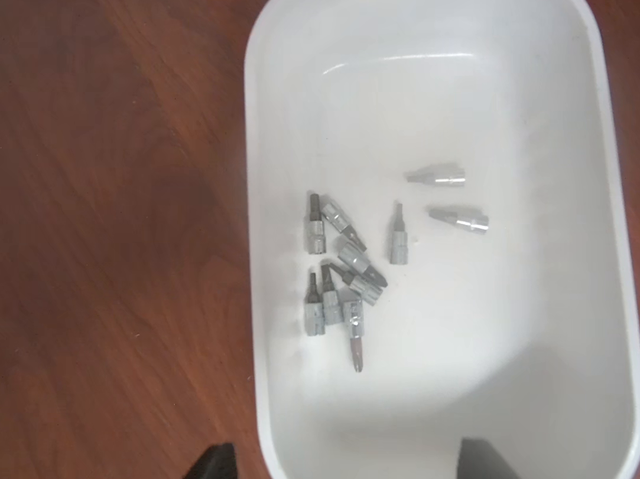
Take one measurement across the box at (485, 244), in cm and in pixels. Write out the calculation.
Actual span ~ 18.3 cm
Edges: (250, 261), (627, 235)
Apparent span = sqrt((627 - 250)**2 + (261 - 235)**2) = 378 px
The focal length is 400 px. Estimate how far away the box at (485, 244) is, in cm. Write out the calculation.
Depth = focal length * actual span / apparent span = 400 * 18.3 / 378 = 19.4 cm
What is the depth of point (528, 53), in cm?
24.4
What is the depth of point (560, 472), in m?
0.183
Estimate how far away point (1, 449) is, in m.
0.244
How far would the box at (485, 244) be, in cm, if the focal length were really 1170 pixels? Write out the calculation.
Depth = focal length * actual span / apparent span = 1170 * 18.3 / 378 = 56.6 cm
